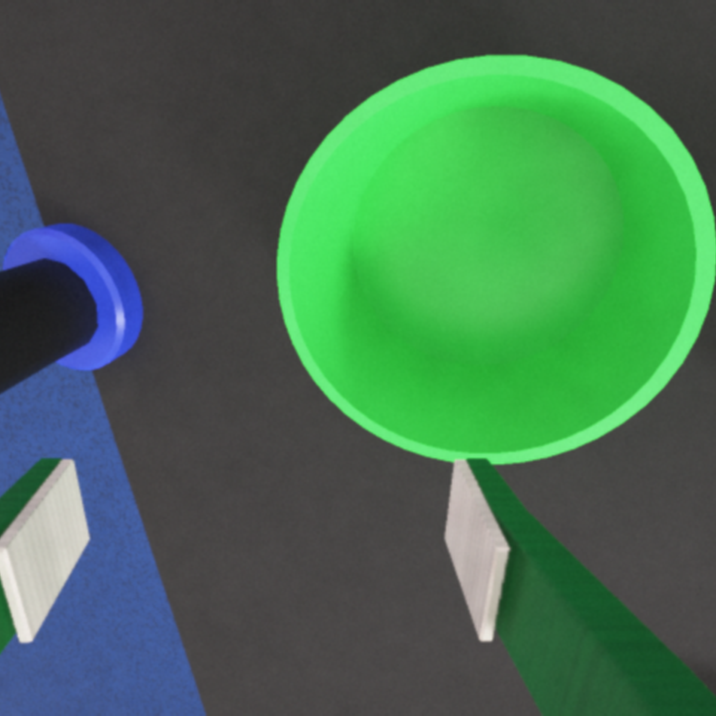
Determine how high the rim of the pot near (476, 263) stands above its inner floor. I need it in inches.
3 inches
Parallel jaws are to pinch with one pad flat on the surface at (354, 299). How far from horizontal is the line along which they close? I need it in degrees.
8 deg
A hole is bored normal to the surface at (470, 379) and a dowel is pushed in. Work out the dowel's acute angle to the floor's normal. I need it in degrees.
82 deg
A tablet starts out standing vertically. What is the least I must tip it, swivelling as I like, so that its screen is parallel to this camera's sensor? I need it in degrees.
62 deg
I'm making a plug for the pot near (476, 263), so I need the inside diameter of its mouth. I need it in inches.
5 inches
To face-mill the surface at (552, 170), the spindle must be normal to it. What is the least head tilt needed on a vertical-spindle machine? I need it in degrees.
0 deg
